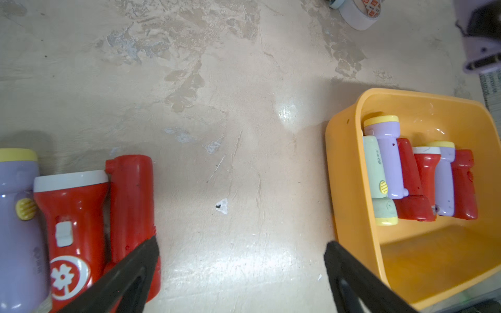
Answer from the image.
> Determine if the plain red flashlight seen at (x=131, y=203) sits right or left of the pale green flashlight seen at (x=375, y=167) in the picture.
left
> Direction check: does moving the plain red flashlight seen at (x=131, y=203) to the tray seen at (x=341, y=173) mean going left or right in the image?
right
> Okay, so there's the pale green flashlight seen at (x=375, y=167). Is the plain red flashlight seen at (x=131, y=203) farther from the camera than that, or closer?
closer
